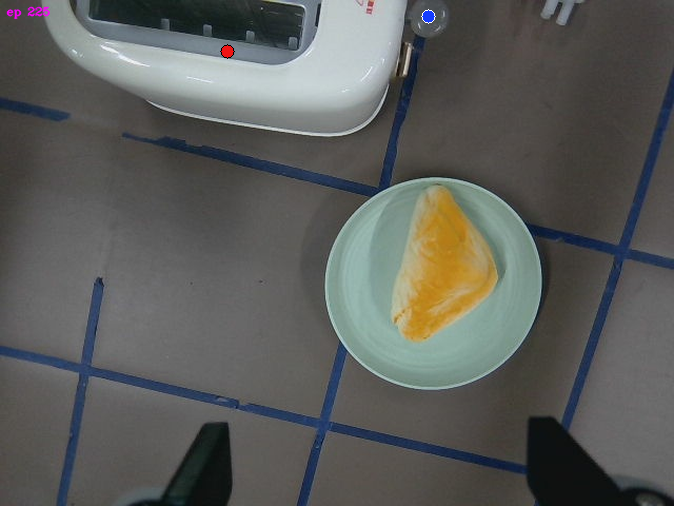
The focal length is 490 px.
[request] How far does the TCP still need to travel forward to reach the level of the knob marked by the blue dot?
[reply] 6.5 inches
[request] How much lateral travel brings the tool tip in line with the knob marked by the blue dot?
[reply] 1.7 inches to the right
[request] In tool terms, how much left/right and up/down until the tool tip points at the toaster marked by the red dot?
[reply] 3.2 inches to the left, 6.6 inches up
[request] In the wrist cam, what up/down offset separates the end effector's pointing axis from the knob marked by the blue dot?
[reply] 7.6 inches up
